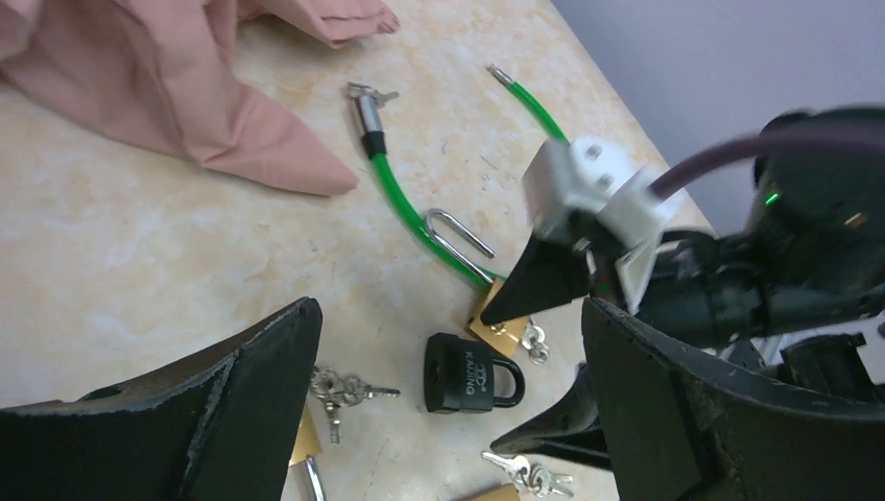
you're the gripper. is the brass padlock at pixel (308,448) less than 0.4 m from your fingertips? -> Yes.
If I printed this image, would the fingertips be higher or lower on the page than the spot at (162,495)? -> The fingertips are higher in the image.
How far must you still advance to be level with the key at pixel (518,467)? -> The remaining forward travel before the fingers are even with the key at pixel (518,467) is 0.015 m.
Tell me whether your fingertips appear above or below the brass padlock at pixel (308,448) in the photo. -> The fingertips appear above the brass padlock at pixel (308,448) in the photo.
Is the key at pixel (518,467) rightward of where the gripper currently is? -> Yes.
